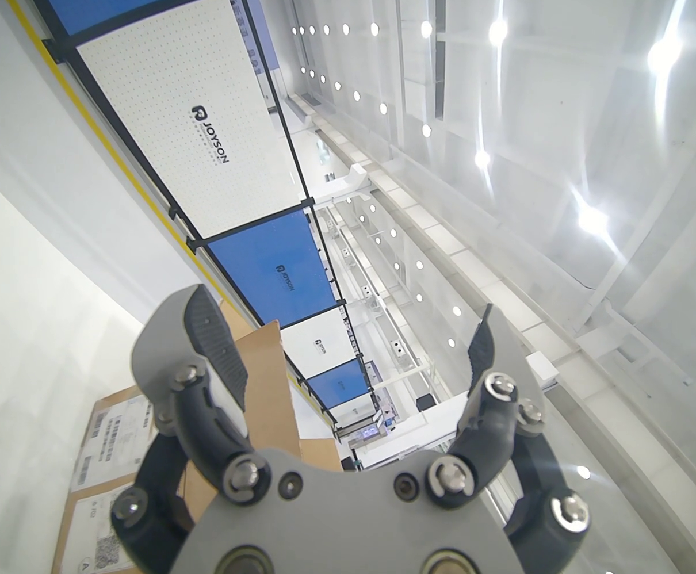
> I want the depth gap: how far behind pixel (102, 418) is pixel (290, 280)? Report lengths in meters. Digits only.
2.70
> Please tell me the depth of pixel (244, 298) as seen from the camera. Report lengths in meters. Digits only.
3.01
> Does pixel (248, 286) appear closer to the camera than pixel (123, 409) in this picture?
No.
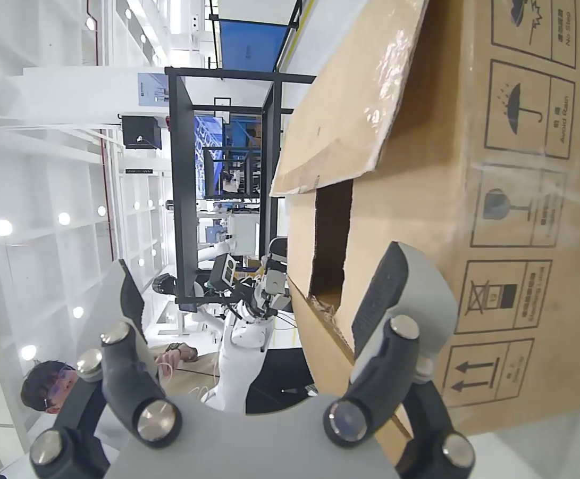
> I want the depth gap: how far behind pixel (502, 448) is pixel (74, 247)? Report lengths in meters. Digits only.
3.82
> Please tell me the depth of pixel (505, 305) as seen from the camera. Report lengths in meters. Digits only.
0.12
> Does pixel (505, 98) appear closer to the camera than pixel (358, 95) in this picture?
Yes.
